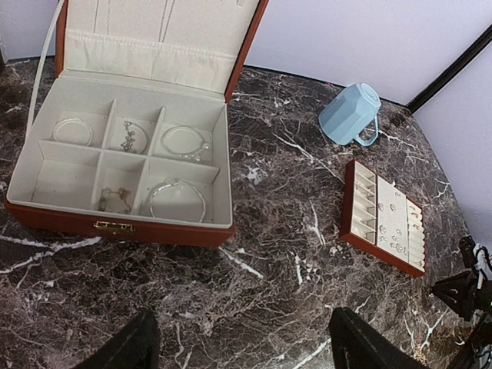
**Which edge of the photo, right or left, is the wooden box near (381, 221) farther from? Format: JSON**
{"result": "left"}

**To lose sight of the light-blue mug near (352, 111) as quickly as possible by panning, which way should the camera go, right or left? Format: JSON**
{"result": "left"}

